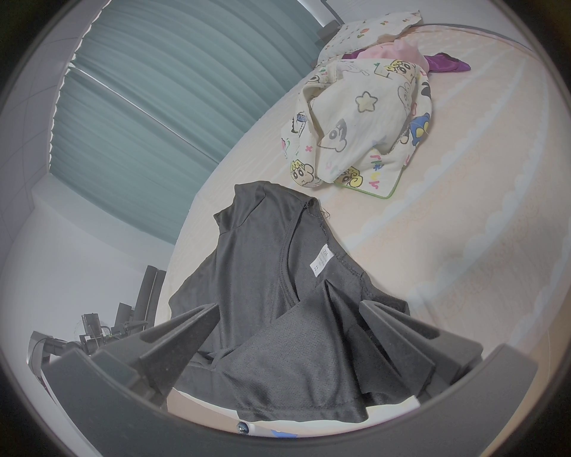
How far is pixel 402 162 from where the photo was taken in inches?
5.10

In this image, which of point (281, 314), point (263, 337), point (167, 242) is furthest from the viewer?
point (167, 242)

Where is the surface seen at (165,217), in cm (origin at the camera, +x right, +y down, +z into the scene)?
(-169.7, -15.9, 183.5)

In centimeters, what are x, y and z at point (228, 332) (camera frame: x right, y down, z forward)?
(-8.4, 15.4, 19.4)

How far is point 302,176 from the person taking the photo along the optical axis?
189 mm

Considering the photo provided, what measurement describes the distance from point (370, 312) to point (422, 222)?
0.093m

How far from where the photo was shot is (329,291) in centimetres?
12.9

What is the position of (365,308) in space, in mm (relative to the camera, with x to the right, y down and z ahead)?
(50, 49, 83)

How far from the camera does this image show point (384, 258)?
120 mm

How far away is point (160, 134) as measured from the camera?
111.7cm

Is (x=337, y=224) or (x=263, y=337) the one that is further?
(x=337, y=224)

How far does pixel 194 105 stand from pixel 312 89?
5.049 feet

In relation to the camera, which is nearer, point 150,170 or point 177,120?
point 177,120

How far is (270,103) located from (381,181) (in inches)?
60.18

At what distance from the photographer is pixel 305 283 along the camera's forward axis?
163 mm

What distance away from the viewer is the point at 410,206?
0.395 ft

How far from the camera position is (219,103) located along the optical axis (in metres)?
1.078

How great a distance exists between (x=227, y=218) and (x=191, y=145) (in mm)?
1474

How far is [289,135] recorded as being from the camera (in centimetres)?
24.4

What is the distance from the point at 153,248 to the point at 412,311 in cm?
281.4

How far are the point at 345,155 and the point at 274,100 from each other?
59.29 inches

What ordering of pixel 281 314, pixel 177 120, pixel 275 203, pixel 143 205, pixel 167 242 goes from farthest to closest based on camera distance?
pixel 167 242 > pixel 143 205 > pixel 177 120 > pixel 275 203 > pixel 281 314

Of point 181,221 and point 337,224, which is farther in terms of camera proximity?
point 181,221
